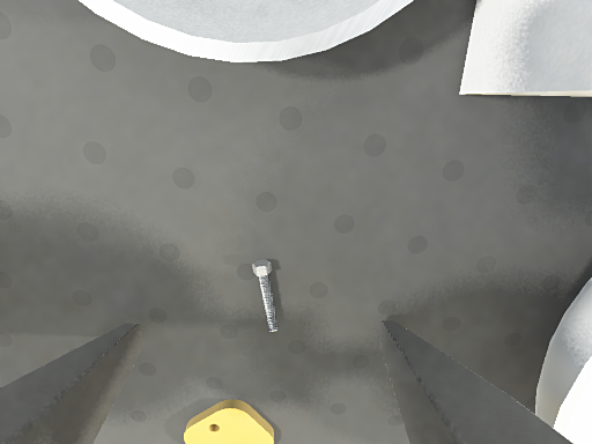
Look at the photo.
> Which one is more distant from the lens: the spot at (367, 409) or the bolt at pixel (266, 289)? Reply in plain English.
Between the spot at (367, 409) and the bolt at pixel (266, 289), the one lying at greater depth is the spot at (367, 409).
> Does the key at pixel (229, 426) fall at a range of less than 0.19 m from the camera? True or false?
true
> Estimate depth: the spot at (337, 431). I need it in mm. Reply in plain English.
The spot at (337, 431) is at a depth of 120 mm.
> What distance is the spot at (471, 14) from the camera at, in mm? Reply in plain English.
In this image, the depth of the spot at (471, 14) is roughly 73 mm.
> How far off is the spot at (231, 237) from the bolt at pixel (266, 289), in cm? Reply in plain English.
The distance separating the bolt at pixel (266, 289) and the spot at (231, 237) is roughly 1.8 cm.
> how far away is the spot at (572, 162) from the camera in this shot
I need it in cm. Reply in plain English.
The spot at (572, 162) has a depth from the camera of 8.6 cm.
